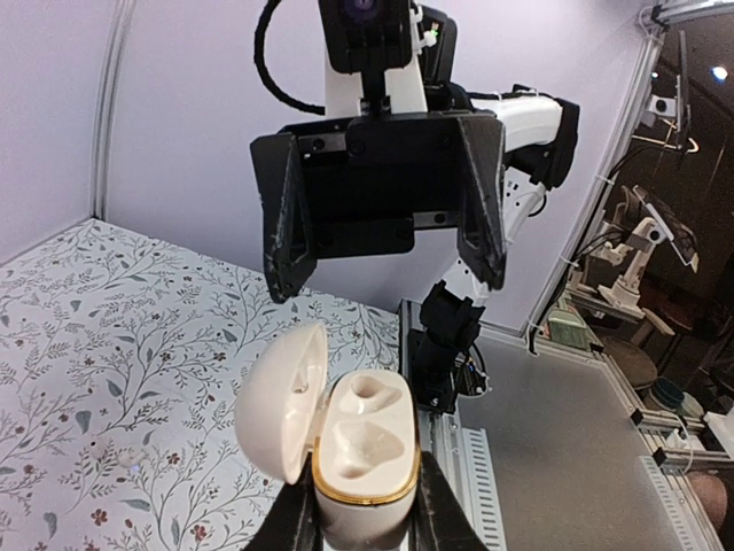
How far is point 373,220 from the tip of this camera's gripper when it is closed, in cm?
12.3

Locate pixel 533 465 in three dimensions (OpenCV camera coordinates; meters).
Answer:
(0.240, 0.275, 0.470)

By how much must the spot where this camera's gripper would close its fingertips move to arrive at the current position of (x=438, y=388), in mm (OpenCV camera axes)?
(112, 125, 469)

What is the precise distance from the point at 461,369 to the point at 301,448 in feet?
1.918

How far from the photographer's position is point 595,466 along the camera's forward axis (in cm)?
48.7

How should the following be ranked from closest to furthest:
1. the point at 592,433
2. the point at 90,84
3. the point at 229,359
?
the point at 229,359 < the point at 592,433 < the point at 90,84

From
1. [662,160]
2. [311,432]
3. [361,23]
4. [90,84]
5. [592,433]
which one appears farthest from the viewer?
[662,160]

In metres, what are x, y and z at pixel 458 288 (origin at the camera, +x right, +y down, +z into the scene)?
(0.130, 0.025, 0.526)

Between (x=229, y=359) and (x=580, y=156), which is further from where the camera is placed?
(x=580, y=156)

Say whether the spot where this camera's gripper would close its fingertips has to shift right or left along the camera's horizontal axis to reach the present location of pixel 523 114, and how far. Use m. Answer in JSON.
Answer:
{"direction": "right", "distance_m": 0.167}

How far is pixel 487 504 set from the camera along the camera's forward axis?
39.6cm

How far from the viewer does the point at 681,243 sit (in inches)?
20.79

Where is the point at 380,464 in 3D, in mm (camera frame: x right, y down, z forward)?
(3, 39, 73)

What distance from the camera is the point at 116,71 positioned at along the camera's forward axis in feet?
2.121

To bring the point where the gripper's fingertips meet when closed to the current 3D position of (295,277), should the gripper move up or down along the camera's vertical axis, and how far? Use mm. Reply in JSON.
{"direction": "up", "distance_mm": 49}

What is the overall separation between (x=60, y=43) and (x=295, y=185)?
0.714 meters

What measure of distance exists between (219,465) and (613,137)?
2.705 feet

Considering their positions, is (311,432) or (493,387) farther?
(493,387)

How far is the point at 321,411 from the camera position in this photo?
0.276 feet

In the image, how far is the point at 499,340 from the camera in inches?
30.35

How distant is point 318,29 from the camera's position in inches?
23.74

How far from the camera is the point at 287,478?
68 millimetres

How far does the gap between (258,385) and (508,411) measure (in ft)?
1.947

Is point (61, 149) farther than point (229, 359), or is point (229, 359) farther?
point (61, 149)

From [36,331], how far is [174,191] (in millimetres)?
429

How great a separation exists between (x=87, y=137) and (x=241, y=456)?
2.377 feet

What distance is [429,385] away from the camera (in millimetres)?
564
